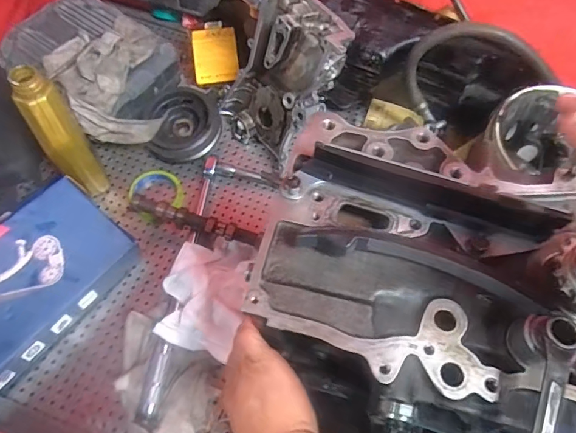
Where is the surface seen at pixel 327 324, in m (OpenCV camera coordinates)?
(0.025, 0.067, 0.262)

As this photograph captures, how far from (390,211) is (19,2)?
897 millimetres

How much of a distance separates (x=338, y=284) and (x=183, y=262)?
422 mm

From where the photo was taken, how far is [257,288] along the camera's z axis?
10.64 inches

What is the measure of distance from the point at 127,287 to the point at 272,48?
1.455 ft

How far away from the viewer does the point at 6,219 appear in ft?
1.947

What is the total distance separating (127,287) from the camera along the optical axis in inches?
26.84

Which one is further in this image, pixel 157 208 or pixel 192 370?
pixel 157 208

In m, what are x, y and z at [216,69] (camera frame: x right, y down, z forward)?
(-0.139, -0.287, 0.818)

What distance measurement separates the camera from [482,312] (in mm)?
271

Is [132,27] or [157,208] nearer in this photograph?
[157,208]

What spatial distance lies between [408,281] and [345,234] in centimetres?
5.5

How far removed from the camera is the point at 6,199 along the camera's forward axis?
0.745 m

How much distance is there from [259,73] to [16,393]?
61.3cm

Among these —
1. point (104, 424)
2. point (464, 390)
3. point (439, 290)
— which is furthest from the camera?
point (104, 424)

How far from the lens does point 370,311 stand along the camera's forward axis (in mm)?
268

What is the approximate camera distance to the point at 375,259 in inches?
11.24

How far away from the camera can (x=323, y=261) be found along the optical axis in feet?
0.941

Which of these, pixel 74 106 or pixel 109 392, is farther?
pixel 74 106

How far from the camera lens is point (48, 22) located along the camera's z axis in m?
0.779

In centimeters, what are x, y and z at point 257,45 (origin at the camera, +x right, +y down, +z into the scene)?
(-4.8, -27.3, 67.3)

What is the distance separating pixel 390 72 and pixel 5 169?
0.687 meters

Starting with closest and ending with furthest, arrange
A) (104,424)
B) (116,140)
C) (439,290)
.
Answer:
(439,290), (104,424), (116,140)
